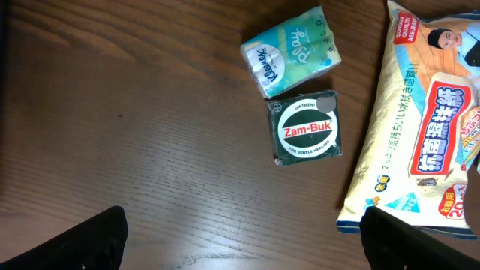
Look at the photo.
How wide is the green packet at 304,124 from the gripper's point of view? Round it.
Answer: 6cm
